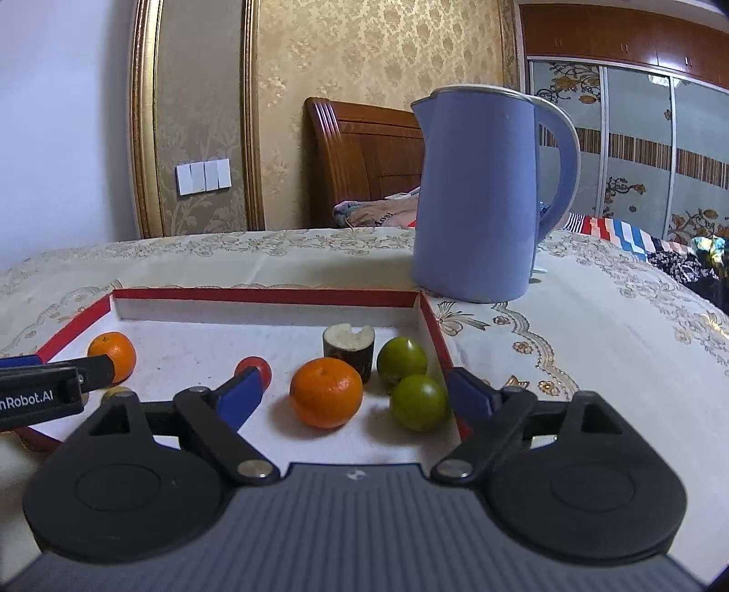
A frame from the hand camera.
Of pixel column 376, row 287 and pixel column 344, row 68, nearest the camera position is pixel column 376, row 287.
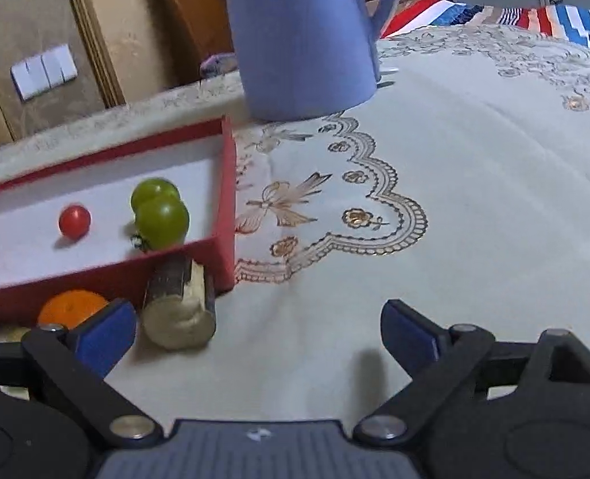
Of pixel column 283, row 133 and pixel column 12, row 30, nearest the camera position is pixel column 283, row 133.
